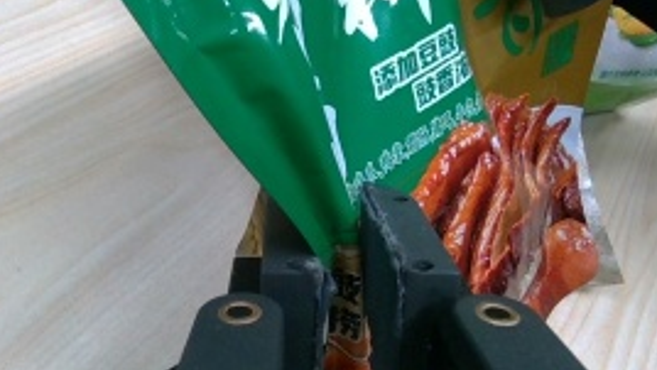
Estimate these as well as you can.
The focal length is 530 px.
**Question:** depth of the spot at pixel (285, 265)
[A] 0.158 m
[B] 0.308 m
[C] 0.081 m
**Answer:** [C] 0.081 m

**Question:** Find the depth of the spot at pixel (442, 354).
[A] 0.329 m
[B] 0.158 m
[C] 0.076 m
**Answer:** [C] 0.076 m

**Question:** Which has the larger distance to the camera, the spot at pixel (493, 361) or the spot at pixel (520, 160)?
[A] the spot at pixel (520, 160)
[B] the spot at pixel (493, 361)
**Answer:** [A] the spot at pixel (520, 160)

**Question:** How far off is the spot at pixel (305, 155) from the spot at pixel (285, 265)?
[A] 0.085 m
[B] 0.039 m
[C] 0.018 m
**Answer:** [C] 0.018 m

**Question:** Distance, the spot at pixel (317, 94) to the spot at pixel (520, 160)?
[A] 0.095 m
[B] 0.192 m
[C] 0.386 m
[D] 0.778 m
**Answer:** [A] 0.095 m

**Question:** How far into the scene is the spot at pixel (317, 94), counting from the camera?
[A] 0.088 m
[B] 0.130 m
**Answer:** [A] 0.088 m

